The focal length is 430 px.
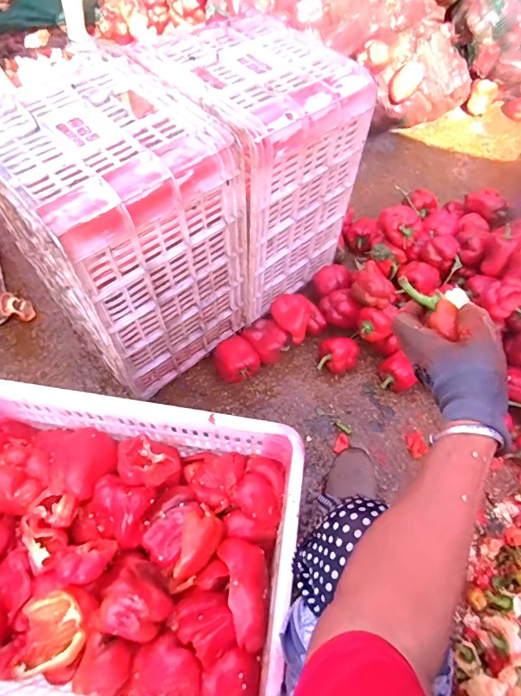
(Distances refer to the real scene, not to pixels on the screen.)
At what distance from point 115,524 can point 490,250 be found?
90.5 cm

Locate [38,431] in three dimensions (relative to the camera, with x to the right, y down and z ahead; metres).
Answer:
(-0.378, 0.141, 0.737)

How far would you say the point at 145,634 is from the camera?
54.2 cm

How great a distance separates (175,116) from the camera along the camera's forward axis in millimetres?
616

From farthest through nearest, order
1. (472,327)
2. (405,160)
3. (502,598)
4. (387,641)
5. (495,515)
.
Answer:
(405,160), (495,515), (502,598), (472,327), (387,641)

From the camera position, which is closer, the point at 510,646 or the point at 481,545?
the point at 510,646

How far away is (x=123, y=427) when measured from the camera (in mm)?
671

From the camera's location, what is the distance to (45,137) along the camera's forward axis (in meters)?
0.596

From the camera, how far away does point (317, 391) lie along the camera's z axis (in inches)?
38.04

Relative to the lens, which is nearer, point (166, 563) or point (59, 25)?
point (166, 563)

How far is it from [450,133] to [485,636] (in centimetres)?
157.7

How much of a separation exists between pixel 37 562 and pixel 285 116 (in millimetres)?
715

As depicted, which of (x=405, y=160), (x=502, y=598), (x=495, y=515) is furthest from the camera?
(x=405, y=160)

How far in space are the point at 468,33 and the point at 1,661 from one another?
80.14 inches

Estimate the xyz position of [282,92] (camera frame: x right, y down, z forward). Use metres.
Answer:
(0.035, -0.406, 0.664)

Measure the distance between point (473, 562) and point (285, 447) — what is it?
1.550ft

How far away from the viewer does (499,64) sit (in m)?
1.506

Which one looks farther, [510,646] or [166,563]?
[510,646]

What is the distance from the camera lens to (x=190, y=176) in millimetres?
579

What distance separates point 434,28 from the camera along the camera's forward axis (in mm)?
1441

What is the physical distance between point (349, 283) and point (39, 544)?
794 mm

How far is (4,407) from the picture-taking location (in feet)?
2.215

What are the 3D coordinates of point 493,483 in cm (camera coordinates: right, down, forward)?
(48.0, 27.8, 87.5)
